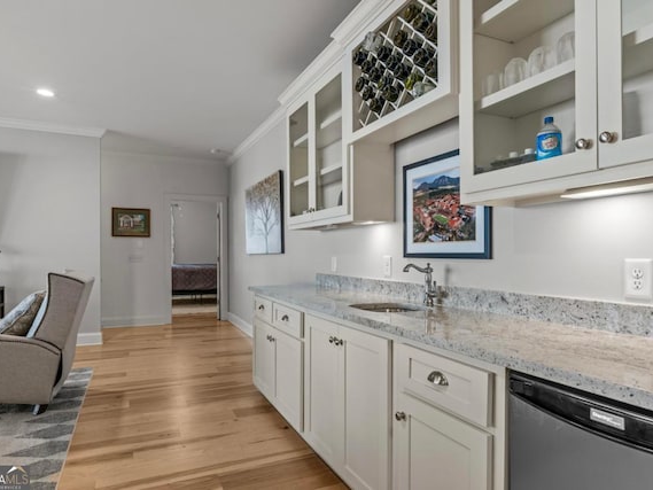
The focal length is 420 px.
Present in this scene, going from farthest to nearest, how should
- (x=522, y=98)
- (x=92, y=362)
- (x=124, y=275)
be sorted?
(x=124, y=275) > (x=92, y=362) > (x=522, y=98)

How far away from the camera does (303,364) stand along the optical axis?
240 centimetres

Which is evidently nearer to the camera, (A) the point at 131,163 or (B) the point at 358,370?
(B) the point at 358,370

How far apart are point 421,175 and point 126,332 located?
5.01 m

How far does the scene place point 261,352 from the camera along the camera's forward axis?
3159mm

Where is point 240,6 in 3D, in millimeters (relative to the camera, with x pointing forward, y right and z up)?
(2440, -502, 1391)

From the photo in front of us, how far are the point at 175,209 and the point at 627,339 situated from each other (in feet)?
33.9

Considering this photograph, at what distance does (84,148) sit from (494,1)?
197 inches

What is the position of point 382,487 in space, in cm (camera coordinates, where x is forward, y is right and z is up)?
(164, 22, -95)

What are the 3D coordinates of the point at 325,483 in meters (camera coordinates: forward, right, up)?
(2.06, -0.01, -1.17)

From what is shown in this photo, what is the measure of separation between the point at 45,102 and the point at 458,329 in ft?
14.7

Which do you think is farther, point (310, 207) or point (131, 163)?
point (131, 163)

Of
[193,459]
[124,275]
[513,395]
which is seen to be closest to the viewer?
[513,395]

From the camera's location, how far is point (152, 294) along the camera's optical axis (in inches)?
246

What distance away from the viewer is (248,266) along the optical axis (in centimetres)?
568

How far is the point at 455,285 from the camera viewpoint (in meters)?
2.06

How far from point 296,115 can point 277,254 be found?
1.84 metres

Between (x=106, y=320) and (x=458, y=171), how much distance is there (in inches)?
223

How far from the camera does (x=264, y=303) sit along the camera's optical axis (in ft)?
10.00

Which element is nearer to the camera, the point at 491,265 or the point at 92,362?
the point at 491,265

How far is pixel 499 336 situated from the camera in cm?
131

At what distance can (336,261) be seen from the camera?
10.6ft

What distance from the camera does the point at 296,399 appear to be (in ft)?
8.15
